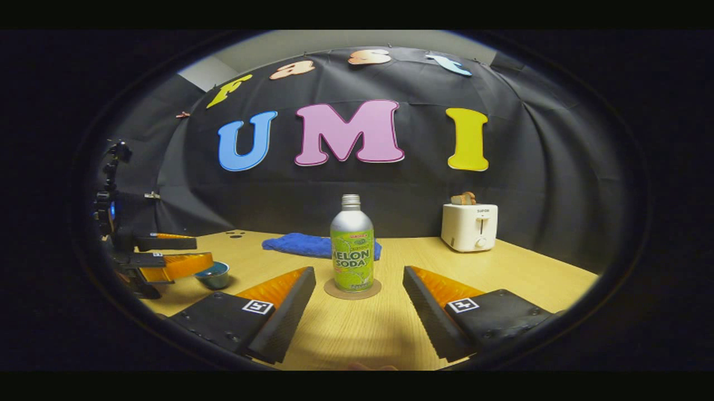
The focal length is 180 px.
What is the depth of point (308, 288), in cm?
12.5
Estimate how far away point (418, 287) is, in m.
0.107
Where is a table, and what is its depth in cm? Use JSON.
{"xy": [390, 328], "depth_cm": 16.9}
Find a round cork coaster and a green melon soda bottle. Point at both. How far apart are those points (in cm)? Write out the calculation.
Round cork coaster: pixel (353, 295), depth ≈ 25.9 cm
Green melon soda bottle: pixel (352, 250), depth ≈ 24.8 cm
Gap across the image ≈ 9.5 cm
Depth gap = 25.9 - 24.8 = 1.1 cm
Total distance = sqrt(gap across the image^2 + depth gap^2) = sqrt(9.5^2 + 1.1^2) = 9.6 cm
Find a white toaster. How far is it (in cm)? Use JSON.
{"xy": [469, 225], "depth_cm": 39.8}
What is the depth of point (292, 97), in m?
0.535
